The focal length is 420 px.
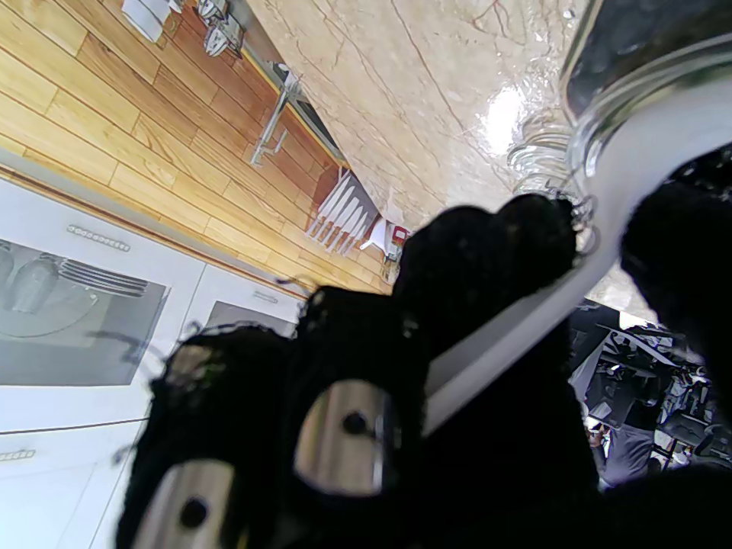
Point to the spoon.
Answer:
[640,175]

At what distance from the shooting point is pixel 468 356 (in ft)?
0.232

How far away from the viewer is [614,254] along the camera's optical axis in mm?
81

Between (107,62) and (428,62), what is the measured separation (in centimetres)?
29.0

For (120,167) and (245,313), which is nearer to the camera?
(120,167)

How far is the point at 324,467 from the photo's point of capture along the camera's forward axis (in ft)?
0.175

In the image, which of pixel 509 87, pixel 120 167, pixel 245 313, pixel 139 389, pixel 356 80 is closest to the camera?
pixel 509 87

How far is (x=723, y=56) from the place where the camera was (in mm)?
78

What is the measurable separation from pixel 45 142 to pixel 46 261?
0.333 feet

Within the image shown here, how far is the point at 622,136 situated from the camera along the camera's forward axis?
0.089 meters

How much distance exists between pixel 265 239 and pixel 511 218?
606 mm

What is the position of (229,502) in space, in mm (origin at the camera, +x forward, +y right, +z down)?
(54, -17, 29)

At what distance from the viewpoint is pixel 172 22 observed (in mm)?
422

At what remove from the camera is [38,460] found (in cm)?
43.4

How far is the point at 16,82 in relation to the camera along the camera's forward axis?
326 millimetres

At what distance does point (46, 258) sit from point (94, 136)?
11.6 cm

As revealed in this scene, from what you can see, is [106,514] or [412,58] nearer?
[412,58]

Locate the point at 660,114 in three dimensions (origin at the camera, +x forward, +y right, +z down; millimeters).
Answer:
(85, 64, -34)
